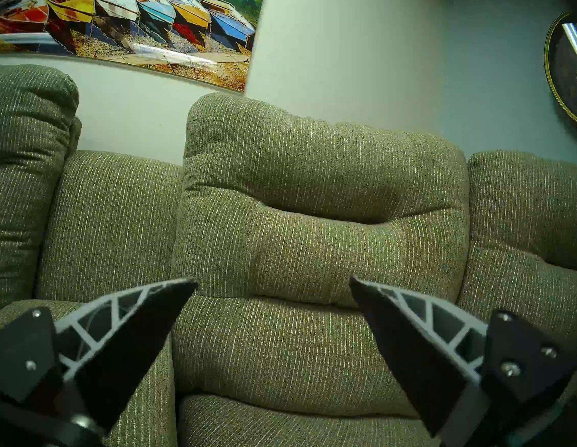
Pixel (409, 287) appears at a camera distance of 0.493 m.
Pixel (408, 126) and pixel (186, 233) differ in depth, and the closer of them is pixel (186, 233).
The actual distance between pixel (125, 79) and the backrest at pixel (318, 213) is close to 0.795 m.
The vector from pixel (409, 287) to pixel (249, 385) has a length of 0.367 m.
The distance from the camera to the backrest at pixel (318, 213) is 0.579 m.
